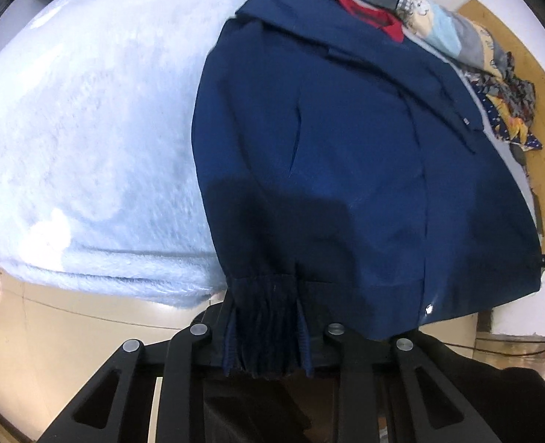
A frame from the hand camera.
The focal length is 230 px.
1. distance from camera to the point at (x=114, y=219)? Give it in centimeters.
Around 17.5cm
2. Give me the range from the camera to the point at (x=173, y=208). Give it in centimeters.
Around 19.1cm
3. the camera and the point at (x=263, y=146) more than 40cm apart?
No
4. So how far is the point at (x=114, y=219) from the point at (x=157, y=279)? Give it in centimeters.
Around 7.1cm
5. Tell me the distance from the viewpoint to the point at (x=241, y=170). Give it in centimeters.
Around 15.2cm
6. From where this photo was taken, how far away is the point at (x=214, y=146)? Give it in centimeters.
Around 15.6cm
